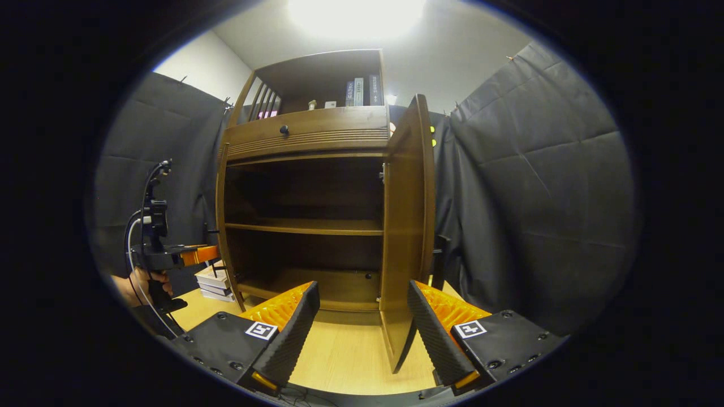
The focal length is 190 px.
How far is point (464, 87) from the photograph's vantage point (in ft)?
3.535

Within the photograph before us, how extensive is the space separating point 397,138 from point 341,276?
2.253ft

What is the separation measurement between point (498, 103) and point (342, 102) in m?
0.818

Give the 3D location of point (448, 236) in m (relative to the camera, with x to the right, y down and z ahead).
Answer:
(0.593, 0.223, 1.158)

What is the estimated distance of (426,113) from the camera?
15.6cm

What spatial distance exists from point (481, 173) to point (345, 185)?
0.748 m

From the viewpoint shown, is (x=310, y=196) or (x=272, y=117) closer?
(x=272, y=117)

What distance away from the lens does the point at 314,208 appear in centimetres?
82.8

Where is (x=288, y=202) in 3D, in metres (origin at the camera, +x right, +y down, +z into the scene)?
(-0.362, -0.031, 0.822)

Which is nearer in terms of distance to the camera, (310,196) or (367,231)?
(367,231)

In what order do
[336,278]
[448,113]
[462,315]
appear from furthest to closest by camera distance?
[448,113], [336,278], [462,315]

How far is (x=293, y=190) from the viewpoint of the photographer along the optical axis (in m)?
0.817

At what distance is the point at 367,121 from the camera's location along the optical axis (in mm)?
434

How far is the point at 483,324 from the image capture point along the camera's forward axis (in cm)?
5.8

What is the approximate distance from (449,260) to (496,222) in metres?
0.507

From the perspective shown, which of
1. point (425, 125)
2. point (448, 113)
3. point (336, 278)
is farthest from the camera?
point (448, 113)

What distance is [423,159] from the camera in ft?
0.524

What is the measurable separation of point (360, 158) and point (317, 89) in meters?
0.658

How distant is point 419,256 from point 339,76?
2.935ft

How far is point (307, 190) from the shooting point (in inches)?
32.21

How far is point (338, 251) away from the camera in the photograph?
847mm

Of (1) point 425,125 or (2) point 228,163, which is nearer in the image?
(1) point 425,125

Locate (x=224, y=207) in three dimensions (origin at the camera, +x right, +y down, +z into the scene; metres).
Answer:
(-0.466, -0.002, 0.480)
